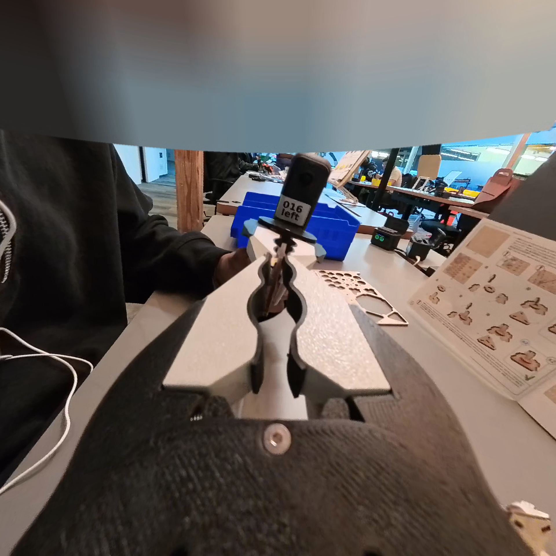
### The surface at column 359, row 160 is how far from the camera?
116.3 centimetres

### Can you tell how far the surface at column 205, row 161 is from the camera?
221.3 centimetres

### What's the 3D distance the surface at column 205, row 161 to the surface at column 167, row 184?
290.6 centimetres

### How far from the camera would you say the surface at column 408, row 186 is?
317.0 centimetres

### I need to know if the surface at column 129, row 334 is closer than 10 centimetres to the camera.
No

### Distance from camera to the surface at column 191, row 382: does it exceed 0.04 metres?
Yes

